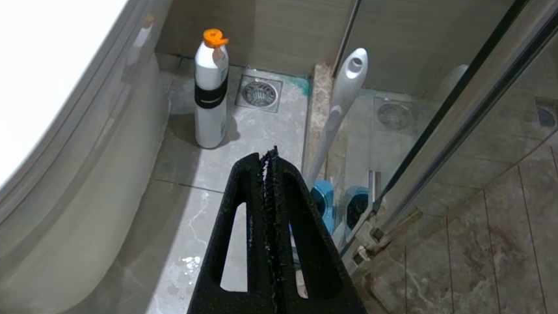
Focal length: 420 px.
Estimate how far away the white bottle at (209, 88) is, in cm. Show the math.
Physical size ≈ 5.9 cm
Endpoints: (194, 88), (227, 88)
Size in pixels = 227 − 194 = 33 px
Depth = focal length × physical size ÷ size in pixels = 420 × 5.9 ÷ 33 = 75.1 cm
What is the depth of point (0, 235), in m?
0.361
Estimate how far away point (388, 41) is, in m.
0.811
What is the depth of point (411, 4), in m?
0.754
